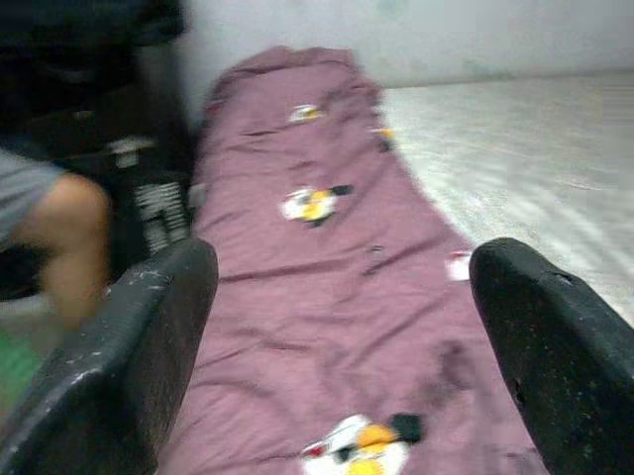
From where the picture was taken, point [161, 77] is about one hundred five centimetres away.
Point [262, 166] lies at roughly eighty-six centimetres from the camera.
For point [65, 438] versus point [221, 203], closer to the camera is point [65, 438].
The image puts point [99, 62] at a depth of eighty-eight centimetres.
The real-world distance between point [99, 62] and point [353, 188] is approximately sixty-three centimetres.
Of point [320, 255] and point [353, 188], the one sitting further away is point [353, 188].
